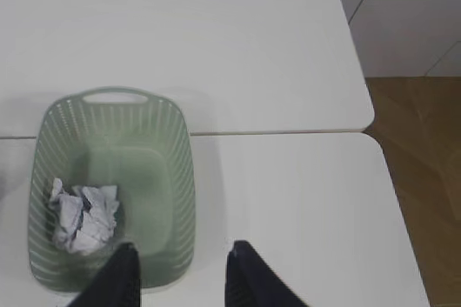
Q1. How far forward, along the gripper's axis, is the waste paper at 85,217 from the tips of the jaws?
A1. The waste paper at 85,217 is 276 mm ahead.

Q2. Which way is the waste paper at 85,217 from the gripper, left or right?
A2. Left, judging by the image.

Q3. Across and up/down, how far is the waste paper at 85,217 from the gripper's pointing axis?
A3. Move 91 mm to the left and 155 mm down.

